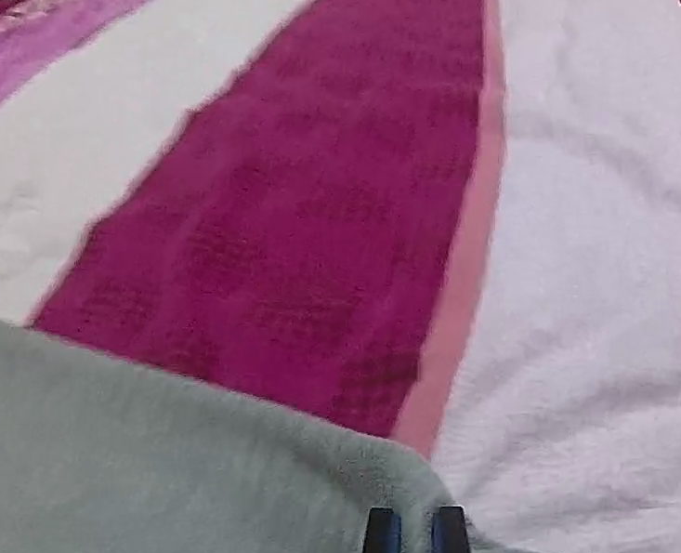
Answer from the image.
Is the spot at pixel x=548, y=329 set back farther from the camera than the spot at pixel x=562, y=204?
no
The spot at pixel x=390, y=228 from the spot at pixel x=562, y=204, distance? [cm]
roughly 6.8 centimeters
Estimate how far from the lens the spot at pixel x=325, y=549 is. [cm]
roughly 12.5 centimeters
